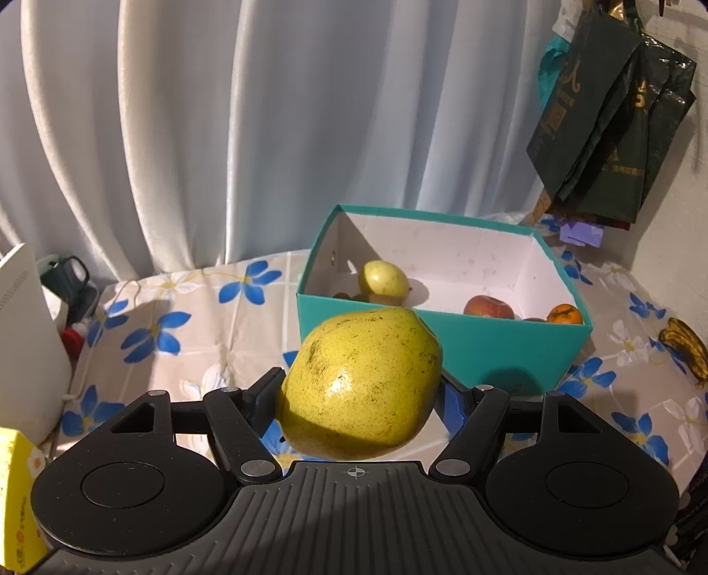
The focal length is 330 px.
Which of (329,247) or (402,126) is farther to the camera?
(402,126)

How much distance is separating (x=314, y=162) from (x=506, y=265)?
0.33m

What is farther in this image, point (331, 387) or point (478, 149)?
point (478, 149)

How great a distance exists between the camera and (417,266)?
0.48 m

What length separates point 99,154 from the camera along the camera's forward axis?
339 mm

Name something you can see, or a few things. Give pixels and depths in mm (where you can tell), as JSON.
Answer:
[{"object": "red apple", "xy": [489, 307], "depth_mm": 359}, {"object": "teal box", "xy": [442, 349]}, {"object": "big yellow speckled fruit", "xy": [367, 354], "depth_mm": 106}, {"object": "small yellow fruit", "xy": [383, 278], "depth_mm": 400}, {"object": "orange", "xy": [564, 315], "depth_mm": 273}]

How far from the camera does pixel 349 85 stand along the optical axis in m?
0.42

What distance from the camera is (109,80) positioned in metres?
0.28

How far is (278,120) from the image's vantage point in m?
0.40

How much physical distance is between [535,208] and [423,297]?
0.29 meters

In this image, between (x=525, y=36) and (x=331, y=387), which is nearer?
(x=331, y=387)

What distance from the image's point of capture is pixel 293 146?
0.44 meters

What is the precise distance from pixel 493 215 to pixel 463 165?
163 mm

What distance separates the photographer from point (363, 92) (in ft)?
1.42

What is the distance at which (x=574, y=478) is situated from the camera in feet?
0.16

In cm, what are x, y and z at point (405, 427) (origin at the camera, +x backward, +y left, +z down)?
(-10.2, -1.7, 4.5)

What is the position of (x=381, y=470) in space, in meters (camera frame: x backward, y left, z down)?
(-0.060, -0.006, 0.037)

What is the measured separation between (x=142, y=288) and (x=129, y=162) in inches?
7.86
